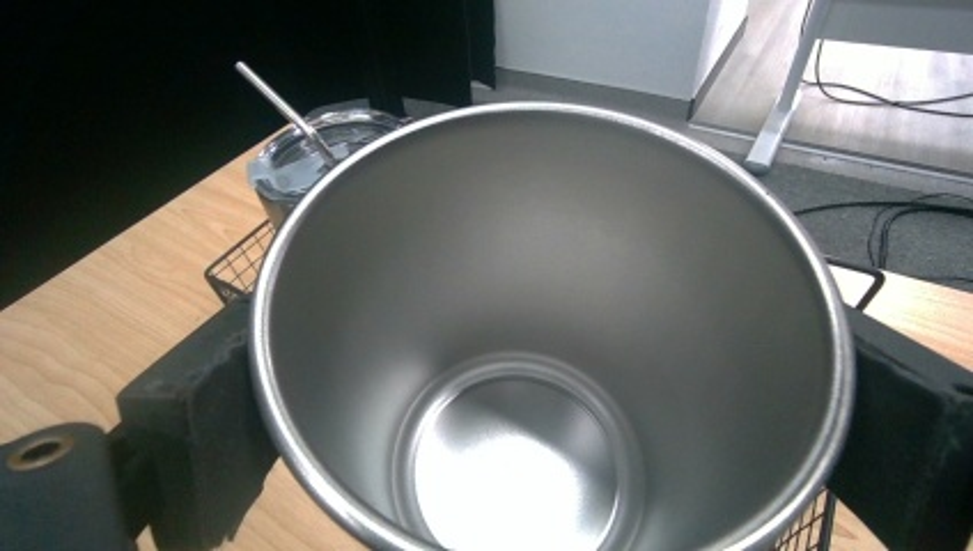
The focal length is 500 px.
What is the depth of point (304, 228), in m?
0.076
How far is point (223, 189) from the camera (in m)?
0.558
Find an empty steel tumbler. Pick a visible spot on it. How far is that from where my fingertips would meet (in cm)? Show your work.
Where the fingertips would meet: pixel (525, 304), depth: about 11.2 cm
Empty steel tumbler: pixel (551, 345), depth: about 11.6 cm
Ahead = object depth - fingertip depth = 11.6 - 11.2 = 0.4 cm
Right of the fingertips: about 0.7 cm
Down from the fingertips: about 1.0 cm
Straight-line distance = sqrt(ahead^2 + right^2 + down^2) = sqrt(0.4^2 + 0.7^2 + 1.0^2) = 1.3 cm
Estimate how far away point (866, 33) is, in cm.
143.4
